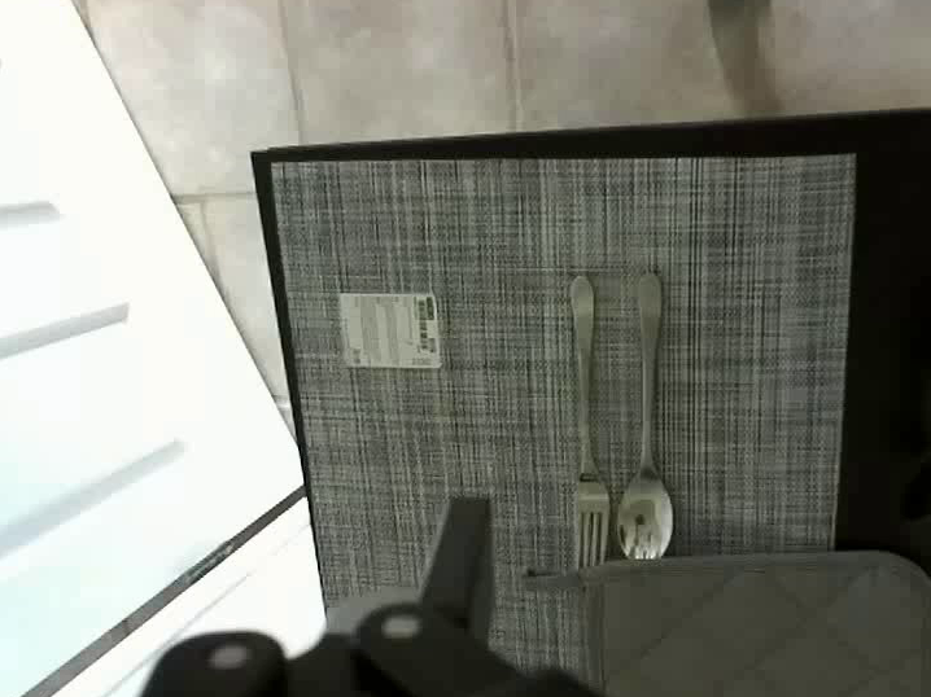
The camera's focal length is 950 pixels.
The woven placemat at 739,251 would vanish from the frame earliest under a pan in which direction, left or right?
left
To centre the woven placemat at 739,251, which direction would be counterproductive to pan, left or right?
left
